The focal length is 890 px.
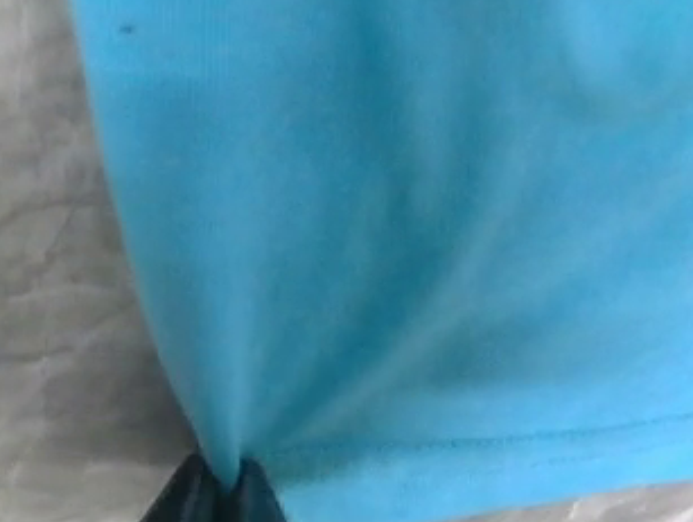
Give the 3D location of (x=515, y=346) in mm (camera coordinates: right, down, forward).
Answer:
(26, 14, 140)

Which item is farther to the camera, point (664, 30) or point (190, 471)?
point (190, 471)

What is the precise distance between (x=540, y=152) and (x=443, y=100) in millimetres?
16

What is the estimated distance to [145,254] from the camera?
0.372 feet

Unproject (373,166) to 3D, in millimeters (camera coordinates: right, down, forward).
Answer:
(3, -12, 113)

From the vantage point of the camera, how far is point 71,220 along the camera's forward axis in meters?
0.110

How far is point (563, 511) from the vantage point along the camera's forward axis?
18.6cm

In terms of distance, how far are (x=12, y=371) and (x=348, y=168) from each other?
0.057m

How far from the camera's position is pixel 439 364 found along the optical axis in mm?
139

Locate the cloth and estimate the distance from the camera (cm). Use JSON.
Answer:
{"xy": [493, 163], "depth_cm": 11.6}

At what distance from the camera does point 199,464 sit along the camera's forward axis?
134 mm

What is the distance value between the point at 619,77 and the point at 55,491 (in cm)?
10.6

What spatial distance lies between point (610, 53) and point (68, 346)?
80 mm

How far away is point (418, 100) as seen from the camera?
109 mm

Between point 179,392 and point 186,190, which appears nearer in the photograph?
point 186,190

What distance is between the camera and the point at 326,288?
0.123 meters

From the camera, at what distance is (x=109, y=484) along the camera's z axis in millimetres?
145
